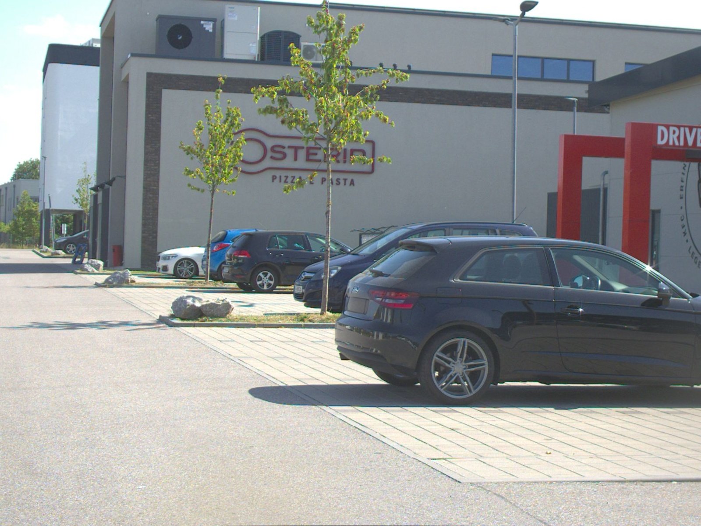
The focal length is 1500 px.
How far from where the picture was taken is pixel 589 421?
1221 cm

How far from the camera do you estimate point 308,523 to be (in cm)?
750

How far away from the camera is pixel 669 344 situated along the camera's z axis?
1277 centimetres

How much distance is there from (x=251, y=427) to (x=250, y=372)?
4.24 meters

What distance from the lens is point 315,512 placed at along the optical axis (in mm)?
7865

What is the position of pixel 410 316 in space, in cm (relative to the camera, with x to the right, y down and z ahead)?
(49, 44, 1234)

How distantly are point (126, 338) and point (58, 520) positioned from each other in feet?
40.2

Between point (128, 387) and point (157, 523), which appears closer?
point (157, 523)

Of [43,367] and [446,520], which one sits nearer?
[446,520]

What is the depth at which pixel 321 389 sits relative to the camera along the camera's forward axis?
13.9m

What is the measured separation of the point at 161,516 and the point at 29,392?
6119 millimetres

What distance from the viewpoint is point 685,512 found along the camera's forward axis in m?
8.08

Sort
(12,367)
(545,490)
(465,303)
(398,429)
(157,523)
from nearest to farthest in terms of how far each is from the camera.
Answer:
(157,523), (545,490), (398,429), (465,303), (12,367)

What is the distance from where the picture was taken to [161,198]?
48493mm

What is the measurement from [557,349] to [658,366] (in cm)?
98

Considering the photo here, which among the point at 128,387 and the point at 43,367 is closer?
the point at 128,387

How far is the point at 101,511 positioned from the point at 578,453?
3786 millimetres

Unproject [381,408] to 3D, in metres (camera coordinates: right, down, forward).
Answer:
(0.26, 1.20, 12.54)

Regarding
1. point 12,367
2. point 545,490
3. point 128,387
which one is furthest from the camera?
point 12,367

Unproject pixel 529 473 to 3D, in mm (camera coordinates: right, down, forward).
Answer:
(1097, 1279, 9198)

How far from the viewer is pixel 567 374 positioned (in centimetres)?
1268

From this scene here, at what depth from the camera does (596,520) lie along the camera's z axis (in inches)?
306

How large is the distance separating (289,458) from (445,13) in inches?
1805
